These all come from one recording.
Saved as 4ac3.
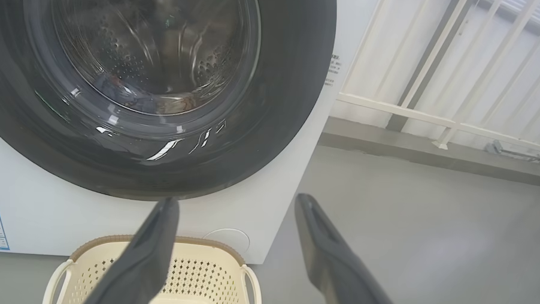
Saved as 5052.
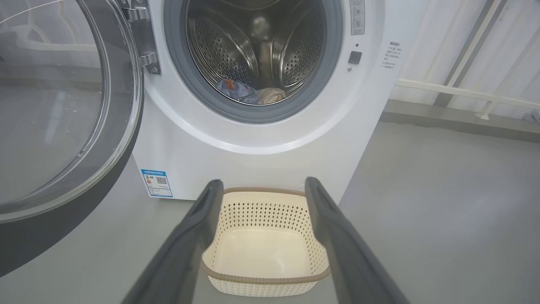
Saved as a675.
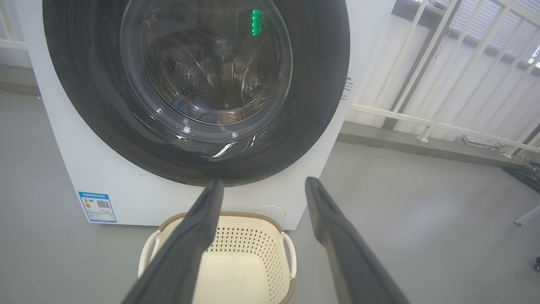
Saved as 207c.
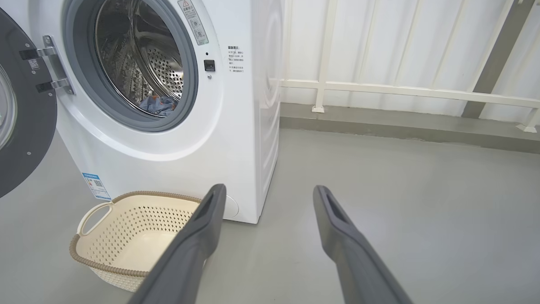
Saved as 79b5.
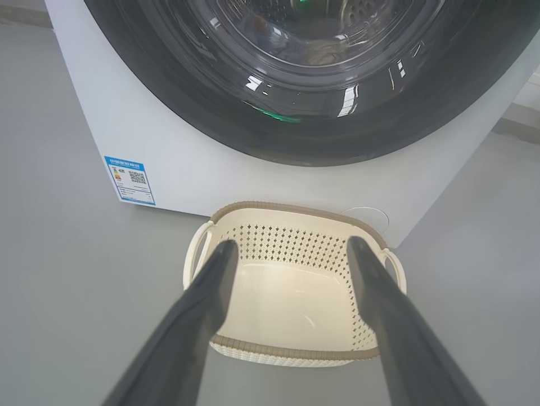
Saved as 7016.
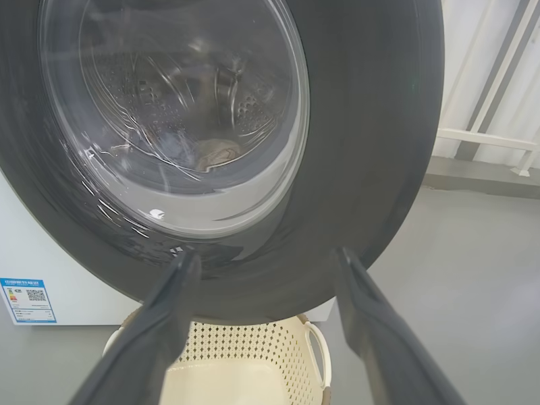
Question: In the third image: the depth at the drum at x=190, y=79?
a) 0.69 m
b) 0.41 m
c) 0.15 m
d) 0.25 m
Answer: b

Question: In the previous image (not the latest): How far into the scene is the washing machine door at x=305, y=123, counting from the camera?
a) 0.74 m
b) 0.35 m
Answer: b

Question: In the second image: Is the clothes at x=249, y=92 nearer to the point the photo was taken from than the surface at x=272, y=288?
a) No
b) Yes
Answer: a

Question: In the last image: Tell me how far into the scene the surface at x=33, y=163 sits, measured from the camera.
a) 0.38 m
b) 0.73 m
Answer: a

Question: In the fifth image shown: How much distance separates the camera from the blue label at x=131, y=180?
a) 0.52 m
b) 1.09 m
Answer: a

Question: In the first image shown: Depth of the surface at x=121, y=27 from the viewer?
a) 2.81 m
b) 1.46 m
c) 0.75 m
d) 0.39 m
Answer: d

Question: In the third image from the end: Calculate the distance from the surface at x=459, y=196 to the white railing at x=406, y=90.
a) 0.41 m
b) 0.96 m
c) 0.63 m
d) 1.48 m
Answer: c

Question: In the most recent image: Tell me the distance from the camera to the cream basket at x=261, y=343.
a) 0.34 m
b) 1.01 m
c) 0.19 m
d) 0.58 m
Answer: d

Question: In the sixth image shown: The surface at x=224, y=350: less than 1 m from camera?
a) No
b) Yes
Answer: b

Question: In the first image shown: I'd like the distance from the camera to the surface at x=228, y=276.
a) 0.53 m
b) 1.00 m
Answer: a

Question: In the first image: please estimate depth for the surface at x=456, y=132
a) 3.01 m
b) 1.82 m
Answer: b

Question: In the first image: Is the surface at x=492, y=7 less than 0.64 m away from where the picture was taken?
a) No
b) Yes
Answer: a

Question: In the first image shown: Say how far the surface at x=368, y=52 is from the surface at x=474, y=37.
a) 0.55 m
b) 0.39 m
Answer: a

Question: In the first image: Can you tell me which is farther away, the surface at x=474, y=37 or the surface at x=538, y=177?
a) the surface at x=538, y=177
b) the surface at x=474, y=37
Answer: a

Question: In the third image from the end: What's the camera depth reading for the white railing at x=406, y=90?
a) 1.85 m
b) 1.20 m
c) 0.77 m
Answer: b

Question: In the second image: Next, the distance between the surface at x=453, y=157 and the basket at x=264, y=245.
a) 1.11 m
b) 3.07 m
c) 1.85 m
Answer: a

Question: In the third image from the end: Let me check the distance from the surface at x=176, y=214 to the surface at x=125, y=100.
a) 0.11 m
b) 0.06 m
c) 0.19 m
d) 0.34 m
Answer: d

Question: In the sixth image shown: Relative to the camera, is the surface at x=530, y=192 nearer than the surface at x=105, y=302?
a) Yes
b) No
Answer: b

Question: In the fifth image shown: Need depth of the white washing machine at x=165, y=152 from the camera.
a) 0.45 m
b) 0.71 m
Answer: a

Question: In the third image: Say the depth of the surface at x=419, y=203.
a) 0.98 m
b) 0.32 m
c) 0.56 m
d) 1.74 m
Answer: a

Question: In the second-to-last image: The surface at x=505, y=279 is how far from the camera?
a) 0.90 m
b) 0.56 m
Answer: b

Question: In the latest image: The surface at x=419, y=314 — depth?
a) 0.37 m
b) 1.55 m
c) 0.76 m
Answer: c

